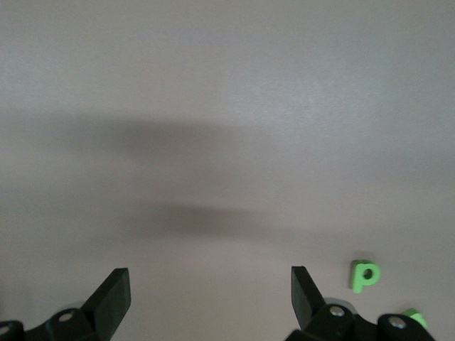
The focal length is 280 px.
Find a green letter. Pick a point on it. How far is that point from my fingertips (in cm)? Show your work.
Where the fingertips would meet: at (210, 271), depth ≈ 16.4 cm
Green letter: at (365, 273), depth ≈ 27.4 cm
Ahead = object depth - fingertip depth = 27.4 - 16.4 = 11.0 cm
Right of the fingertips ≈ 14.8 cm
Down from the fingertips ≈ 4.3 cm
Straight-line distance = √(ahead² + right² + down²) = √(11.0² + 14.8² + 4.3²) = 18.9 cm
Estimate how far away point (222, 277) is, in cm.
27.6
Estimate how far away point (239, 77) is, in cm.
24.1
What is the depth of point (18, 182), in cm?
25.8
